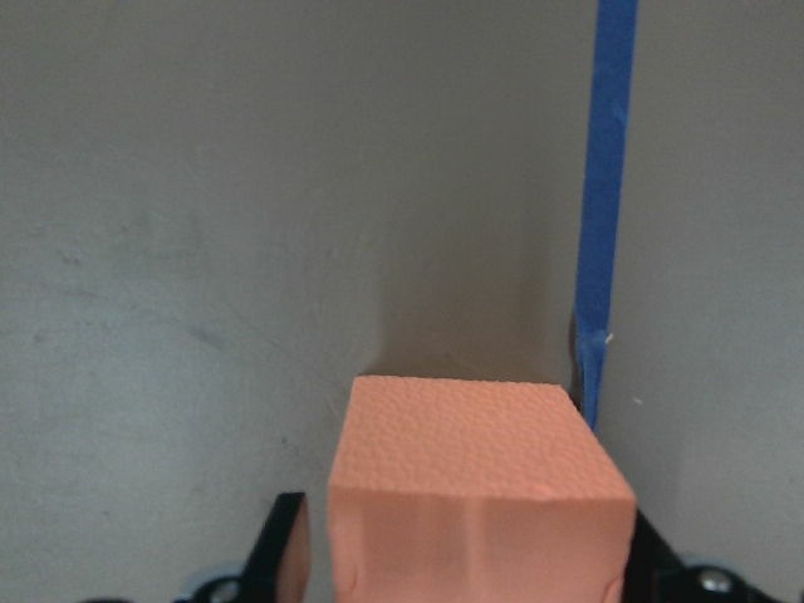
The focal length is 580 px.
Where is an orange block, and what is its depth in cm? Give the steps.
Location: (475, 490)
Opposite edges: (329, 489), (631, 489)
Apparent span = 631 - 329 = 302 px
Actual span ≈ 6.2 cm
Depth = focal length * actual span / apparent span = 580 * 6.2 / 302 = 11.9 cm
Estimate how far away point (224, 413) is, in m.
0.170
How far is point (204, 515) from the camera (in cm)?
17.8
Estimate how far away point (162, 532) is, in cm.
18.0
